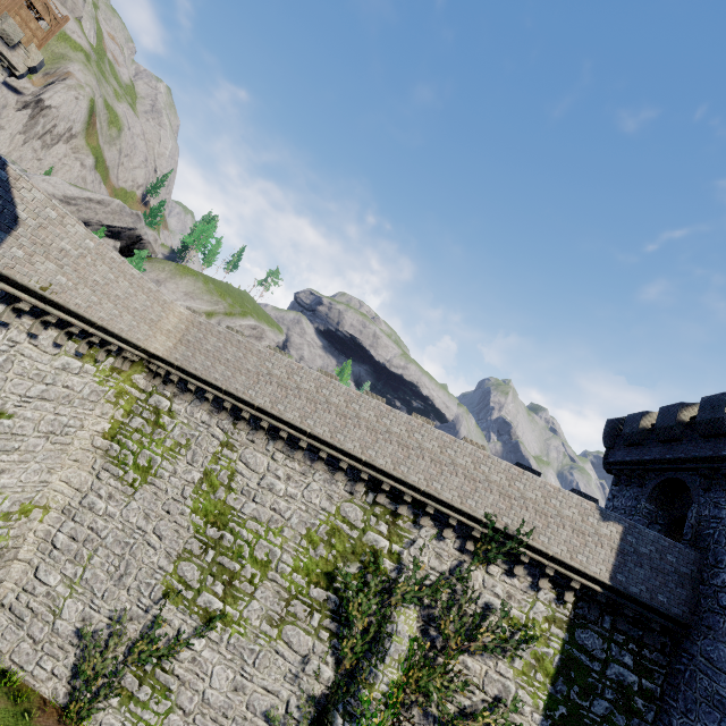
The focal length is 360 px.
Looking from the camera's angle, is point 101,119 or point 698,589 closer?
point 698,589

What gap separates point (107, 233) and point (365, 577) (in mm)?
55438

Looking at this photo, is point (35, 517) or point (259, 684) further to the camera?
point (35, 517)

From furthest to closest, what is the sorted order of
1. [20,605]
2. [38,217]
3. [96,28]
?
[96,28] > [20,605] > [38,217]

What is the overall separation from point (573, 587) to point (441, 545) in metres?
5.05

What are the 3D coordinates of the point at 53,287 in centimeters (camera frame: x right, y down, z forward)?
(-1012, -247, 1188)

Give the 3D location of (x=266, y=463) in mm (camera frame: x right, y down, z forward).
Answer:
(-4292, 4442, 16062)

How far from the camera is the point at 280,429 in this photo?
1612cm

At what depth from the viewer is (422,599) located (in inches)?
563

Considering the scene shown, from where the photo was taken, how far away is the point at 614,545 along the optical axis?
555 inches

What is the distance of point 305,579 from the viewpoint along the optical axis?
14.7 m

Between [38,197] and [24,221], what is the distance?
0.79 meters

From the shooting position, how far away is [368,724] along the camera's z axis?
12.4 meters

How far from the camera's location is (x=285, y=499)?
15594 mm

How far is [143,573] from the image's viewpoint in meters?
15.0

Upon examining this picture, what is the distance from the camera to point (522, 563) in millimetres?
14352

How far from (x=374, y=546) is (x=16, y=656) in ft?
48.4

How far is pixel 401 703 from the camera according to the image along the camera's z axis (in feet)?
43.8

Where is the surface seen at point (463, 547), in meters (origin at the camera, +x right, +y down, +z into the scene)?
(4.08, 7.50, 14.77)

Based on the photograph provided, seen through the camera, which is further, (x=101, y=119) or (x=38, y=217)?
(x=101, y=119)

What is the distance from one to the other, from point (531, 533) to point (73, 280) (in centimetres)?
1899

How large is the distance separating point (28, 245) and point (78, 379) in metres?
6.05

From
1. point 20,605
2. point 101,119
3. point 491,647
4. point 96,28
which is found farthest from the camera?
point 96,28
